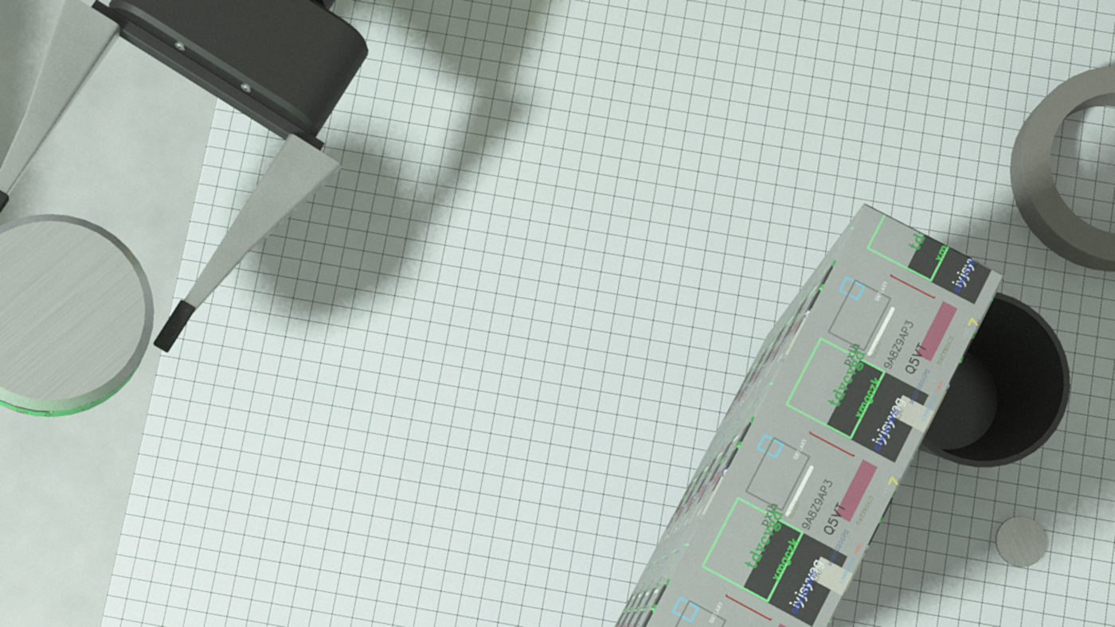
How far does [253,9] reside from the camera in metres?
0.750

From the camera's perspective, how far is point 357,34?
765mm

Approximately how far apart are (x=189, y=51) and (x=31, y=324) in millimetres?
141

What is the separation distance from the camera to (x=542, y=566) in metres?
0.844

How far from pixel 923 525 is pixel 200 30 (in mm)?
430

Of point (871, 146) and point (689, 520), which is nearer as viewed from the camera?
point (689, 520)

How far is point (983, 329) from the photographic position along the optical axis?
2.717 ft

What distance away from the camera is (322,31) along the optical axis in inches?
29.85

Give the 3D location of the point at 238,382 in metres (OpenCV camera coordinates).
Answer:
(-0.165, 0.036, 0.861)

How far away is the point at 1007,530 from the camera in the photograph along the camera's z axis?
84.5cm

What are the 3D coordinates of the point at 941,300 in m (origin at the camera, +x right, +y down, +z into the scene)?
(0.134, -0.005, 0.582)

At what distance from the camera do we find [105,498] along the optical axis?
166.5cm

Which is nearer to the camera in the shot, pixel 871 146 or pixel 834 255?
pixel 834 255

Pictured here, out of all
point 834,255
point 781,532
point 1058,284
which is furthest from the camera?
point 1058,284

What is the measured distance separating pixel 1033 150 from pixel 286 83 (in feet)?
1.258

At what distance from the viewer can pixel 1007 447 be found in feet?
2.626

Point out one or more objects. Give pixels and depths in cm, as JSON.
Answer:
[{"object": "coin", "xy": [1021, 541], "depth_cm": 84.4}]

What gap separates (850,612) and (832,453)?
0.291 meters
